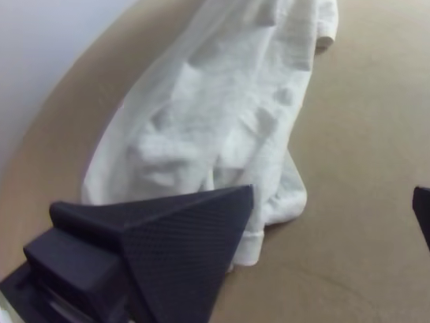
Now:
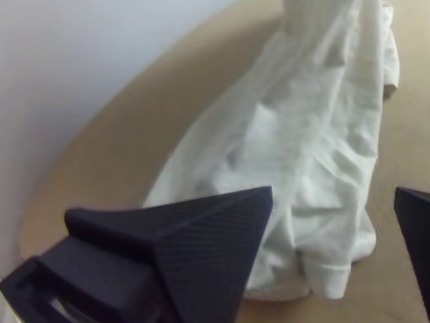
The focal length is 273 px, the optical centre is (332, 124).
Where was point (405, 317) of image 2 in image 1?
[344, 282]
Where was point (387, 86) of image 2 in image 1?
[322, 40]
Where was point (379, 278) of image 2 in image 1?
[314, 240]
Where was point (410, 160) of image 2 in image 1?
[345, 114]
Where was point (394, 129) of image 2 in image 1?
[329, 82]
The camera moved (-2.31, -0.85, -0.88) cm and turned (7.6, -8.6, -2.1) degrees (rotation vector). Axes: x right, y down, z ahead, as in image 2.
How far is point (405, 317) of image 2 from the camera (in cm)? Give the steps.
In image 1: (344, 282)
Lens distortion: too large to triangulate
Depth ≈ 14.3 cm
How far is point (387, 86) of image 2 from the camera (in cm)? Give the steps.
In image 1: (322, 40)
Lens distortion: small
Without the rotation = (322, 40) rotated by (-7.6, 8.6, 2.1) degrees = (365, 78)
Parallax in x = 365 - 387 = -22 px
Pixels from centre = 365 - 332 = 33 px
Depth = (focal length · move right - pixels from centre · move ahead) / parallax = (273 · (-2.31) - 33 · (-0.88)) / (-22) = (-630.63 - (-29.04)) / (-22) = -601.59 / (-22) = 27.3 cm
